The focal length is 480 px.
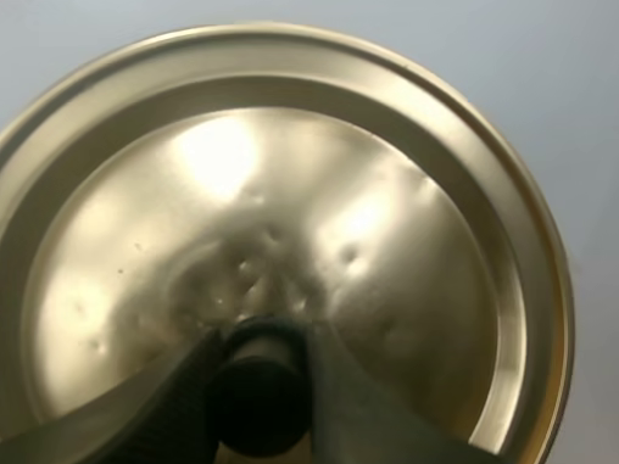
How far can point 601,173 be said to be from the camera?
465 mm

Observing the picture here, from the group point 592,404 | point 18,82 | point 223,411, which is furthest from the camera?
point 592,404

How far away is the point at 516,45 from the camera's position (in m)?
0.414

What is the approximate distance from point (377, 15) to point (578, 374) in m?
0.438

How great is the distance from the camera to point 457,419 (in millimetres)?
160

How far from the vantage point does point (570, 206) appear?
0.466 meters

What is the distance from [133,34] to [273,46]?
23.6 cm

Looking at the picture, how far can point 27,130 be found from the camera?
0.151 meters

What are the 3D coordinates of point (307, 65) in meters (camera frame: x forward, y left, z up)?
(0.158, 0.001, 0.055)

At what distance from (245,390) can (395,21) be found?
35.5cm

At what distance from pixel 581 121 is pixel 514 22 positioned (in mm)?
118

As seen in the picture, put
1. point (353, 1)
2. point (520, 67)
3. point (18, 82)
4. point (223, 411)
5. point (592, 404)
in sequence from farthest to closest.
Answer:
point (592, 404) > point (520, 67) > point (353, 1) > point (18, 82) > point (223, 411)

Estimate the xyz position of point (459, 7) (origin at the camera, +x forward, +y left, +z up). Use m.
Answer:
(0.395, -0.127, 0.189)

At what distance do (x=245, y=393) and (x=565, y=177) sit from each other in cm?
44.5

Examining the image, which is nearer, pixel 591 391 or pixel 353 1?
pixel 353 1

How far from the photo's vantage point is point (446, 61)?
403 millimetres

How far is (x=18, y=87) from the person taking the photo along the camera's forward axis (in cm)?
33.7

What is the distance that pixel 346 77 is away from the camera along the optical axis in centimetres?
15.8

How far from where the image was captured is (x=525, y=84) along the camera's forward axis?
42.4cm

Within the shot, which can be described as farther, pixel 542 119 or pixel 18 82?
pixel 542 119

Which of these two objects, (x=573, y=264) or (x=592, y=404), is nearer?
(x=573, y=264)

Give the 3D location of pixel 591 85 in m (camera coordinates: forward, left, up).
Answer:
(0.440, -0.267, 0.139)

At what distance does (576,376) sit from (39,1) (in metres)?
0.614
